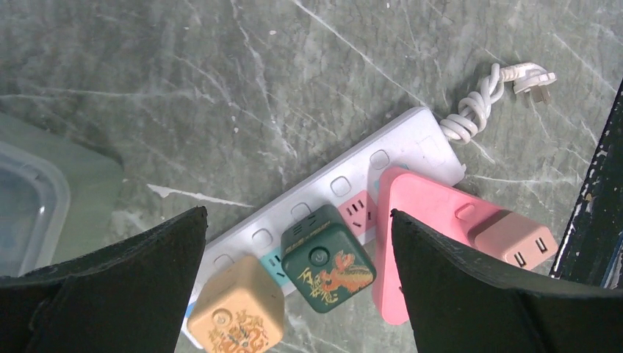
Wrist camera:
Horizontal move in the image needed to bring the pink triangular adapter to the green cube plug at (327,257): left.
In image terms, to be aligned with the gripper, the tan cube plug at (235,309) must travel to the right.
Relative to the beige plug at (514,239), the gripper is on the left.
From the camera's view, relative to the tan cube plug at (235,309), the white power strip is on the right.
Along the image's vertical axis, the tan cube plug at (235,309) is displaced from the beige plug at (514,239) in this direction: down.
